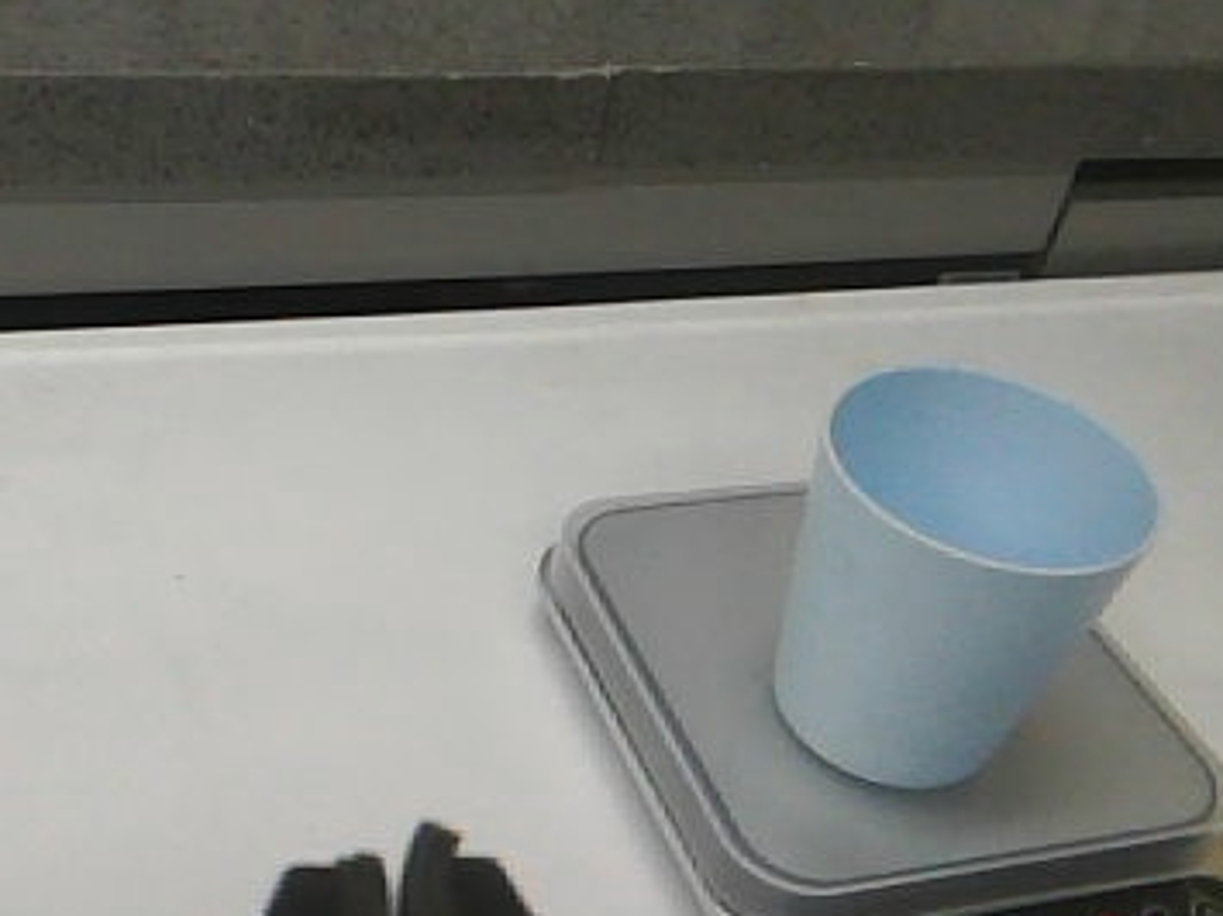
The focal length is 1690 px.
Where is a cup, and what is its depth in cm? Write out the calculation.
Position in the image: (980, 518)
Opposite edges: (802, 740), (1049, 396)
Apparent size = √((1049 - 802)² + (740 - 396)²) = 423 px
Actual size ≈ 10.1 cm
Distance from the camera = focal length × actual size / apparent size = 1690 × 10.1 / 423 = 40.4 cm
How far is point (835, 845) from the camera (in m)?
0.399
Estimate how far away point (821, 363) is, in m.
0.633
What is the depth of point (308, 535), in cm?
52.3
